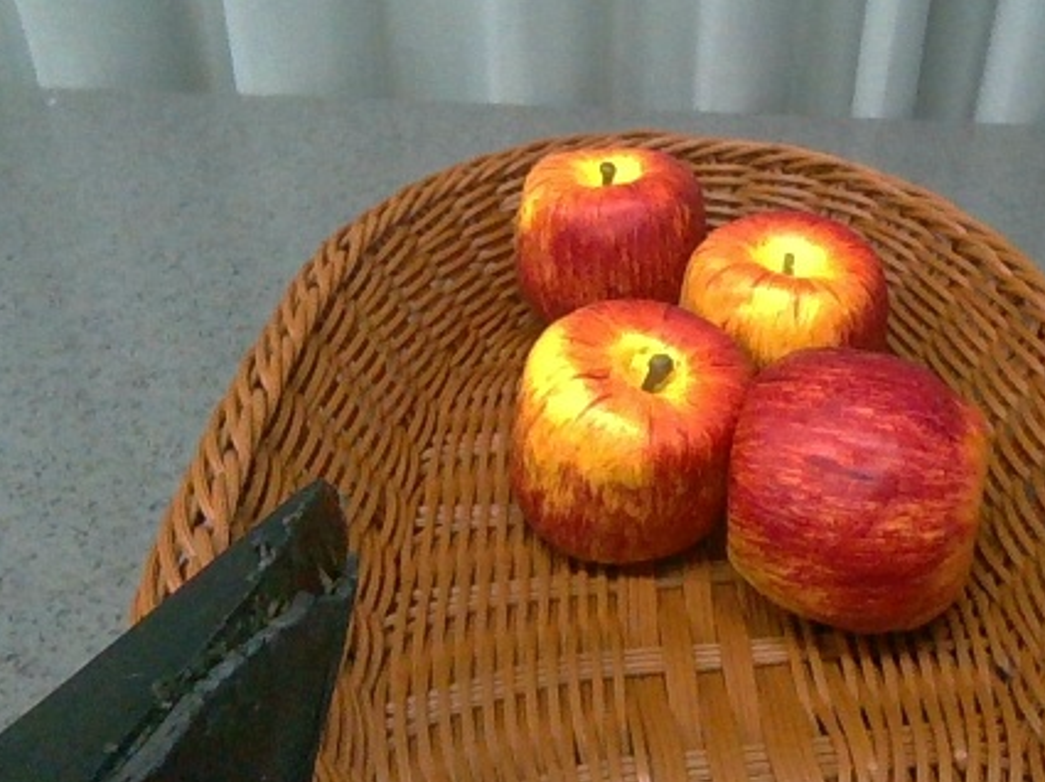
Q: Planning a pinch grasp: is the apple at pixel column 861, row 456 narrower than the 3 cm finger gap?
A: no
